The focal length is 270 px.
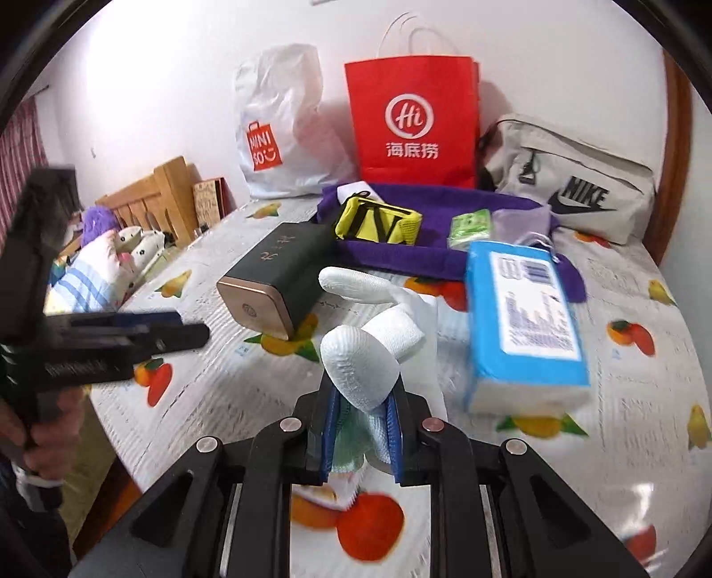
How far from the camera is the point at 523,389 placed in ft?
0.483

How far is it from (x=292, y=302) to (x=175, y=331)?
0.126m

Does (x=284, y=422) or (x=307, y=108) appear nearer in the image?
(x=284, y=422)

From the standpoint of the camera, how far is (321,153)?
0.468m

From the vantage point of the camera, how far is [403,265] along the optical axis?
0.302 metres

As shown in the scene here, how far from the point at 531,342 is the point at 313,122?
50.0cm

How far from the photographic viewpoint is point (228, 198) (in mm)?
838

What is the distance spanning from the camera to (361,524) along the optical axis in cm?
13.6

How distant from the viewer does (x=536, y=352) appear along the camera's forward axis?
154 mm

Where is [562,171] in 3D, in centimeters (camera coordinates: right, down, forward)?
(33.0, -21.6, 32.4)

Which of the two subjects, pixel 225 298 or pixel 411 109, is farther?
pixel 411 109

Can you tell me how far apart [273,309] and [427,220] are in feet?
0.913

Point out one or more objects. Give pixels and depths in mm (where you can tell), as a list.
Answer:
- white plush toy [378, 338]
- blue tissue pack [525, 329]: 168 mm
- dark box [276, 285]: 231 mm
- red paper bag [414, 125]: 400 mm
- purple cloth [445, 258]: 283 mm
- fruit-print tablecloth [623, 391]

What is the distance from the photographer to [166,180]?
722mm

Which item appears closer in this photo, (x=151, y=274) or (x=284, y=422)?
(x=284, y=422)

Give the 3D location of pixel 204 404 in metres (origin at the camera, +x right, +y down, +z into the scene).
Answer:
(-0.144, 0.094, 0.210)

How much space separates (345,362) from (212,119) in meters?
0.946

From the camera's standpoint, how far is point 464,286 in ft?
0.954
